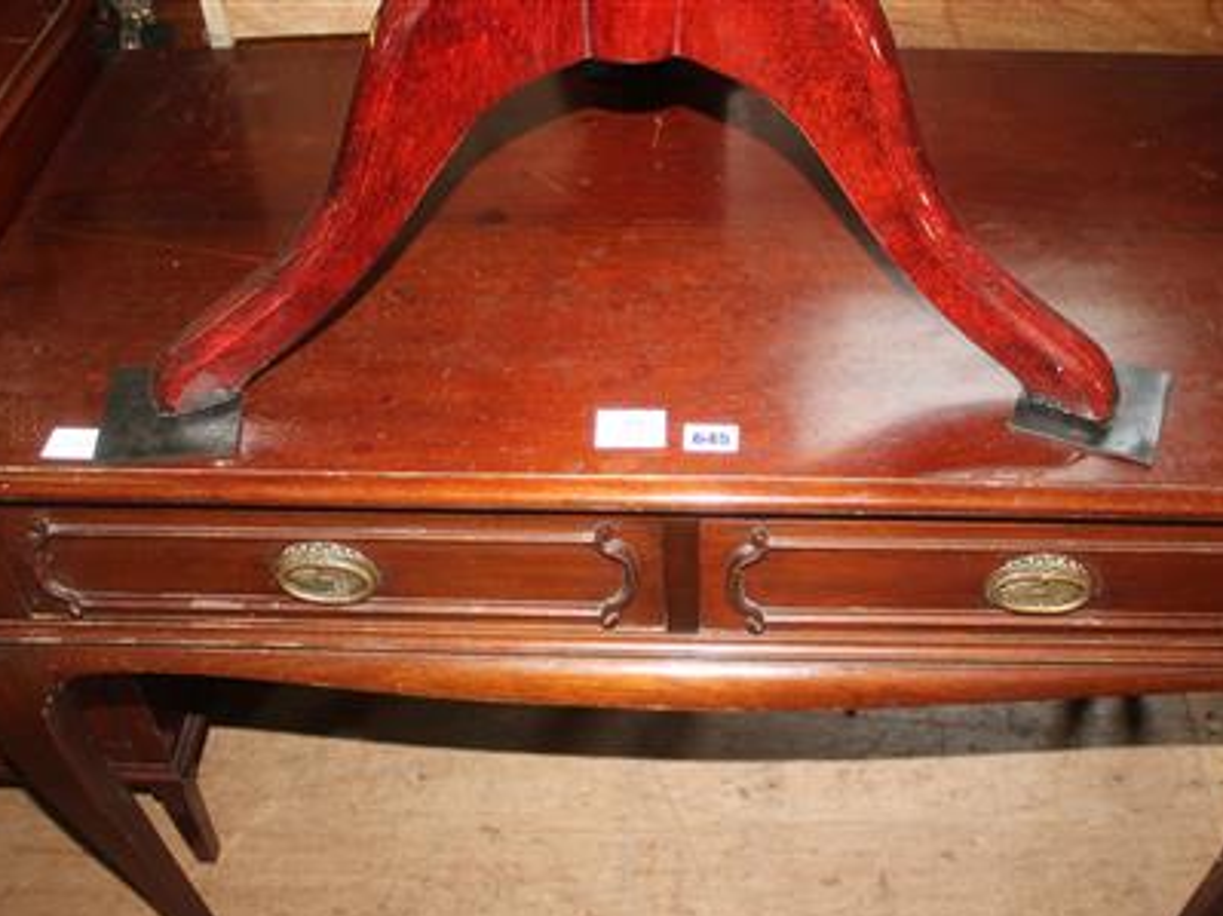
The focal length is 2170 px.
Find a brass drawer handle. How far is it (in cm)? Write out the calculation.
Pixel: (326, 574)
Opposite edges: (274, 568), (381, 580)
Apparent size = sqrt((381 - 274)^2 + (580 - 568)^2) = 108 px
Real size: about 7.1 cm
Depth = focal length * real size / apparent size = 2170 * 7.1 / 108 = 142.7 cm
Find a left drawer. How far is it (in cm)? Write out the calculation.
Pixel: (335, 565)
Opposite edges: (10, 559), (660, 571)
Apparent size = sqrt((660 - 10)^2 + (571 - 559)^2) = 650 px
Real size: about 43.0 cm
Depth = focal length * real size / apparent size = 2170 * 43.0 / 650 = 143.6 cm
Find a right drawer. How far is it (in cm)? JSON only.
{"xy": [1055, 577], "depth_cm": 141.4}
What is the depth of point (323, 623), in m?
1.478
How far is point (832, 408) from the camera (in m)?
1.396
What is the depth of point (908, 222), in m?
1.339
